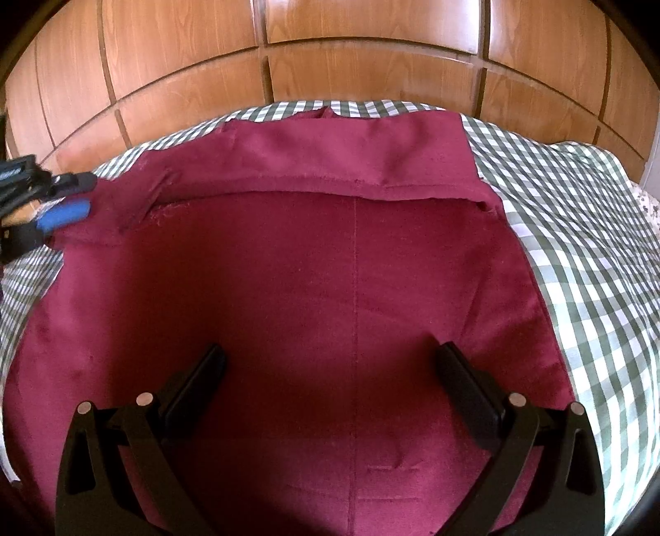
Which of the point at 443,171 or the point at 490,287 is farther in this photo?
the point at 443,171

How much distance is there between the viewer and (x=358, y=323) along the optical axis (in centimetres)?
11.2

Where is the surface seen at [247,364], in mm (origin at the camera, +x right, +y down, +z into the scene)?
(-37, 39, 106)

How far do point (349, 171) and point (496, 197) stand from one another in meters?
0.12

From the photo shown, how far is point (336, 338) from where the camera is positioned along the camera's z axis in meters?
0.11

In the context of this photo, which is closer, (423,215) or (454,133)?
(423,215)

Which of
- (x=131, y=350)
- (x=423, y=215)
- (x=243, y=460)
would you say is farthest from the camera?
(x=423, y=215)

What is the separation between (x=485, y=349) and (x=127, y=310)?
208 mm

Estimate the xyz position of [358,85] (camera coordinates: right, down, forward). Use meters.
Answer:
(0.054, -0.345, 0.354)

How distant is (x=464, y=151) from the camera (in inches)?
7.20

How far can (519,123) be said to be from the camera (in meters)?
0.35

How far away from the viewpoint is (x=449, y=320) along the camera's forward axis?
0.364ft

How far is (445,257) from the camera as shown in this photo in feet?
0.43

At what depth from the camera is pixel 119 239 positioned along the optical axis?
0.17m

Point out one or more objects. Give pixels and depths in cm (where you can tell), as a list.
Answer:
- garment [314,264]: 13.2 cm
- bed [578,215]

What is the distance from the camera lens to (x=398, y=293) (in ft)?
0.39

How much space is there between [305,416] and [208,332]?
0.06 meters

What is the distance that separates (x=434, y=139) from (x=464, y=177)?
59mm
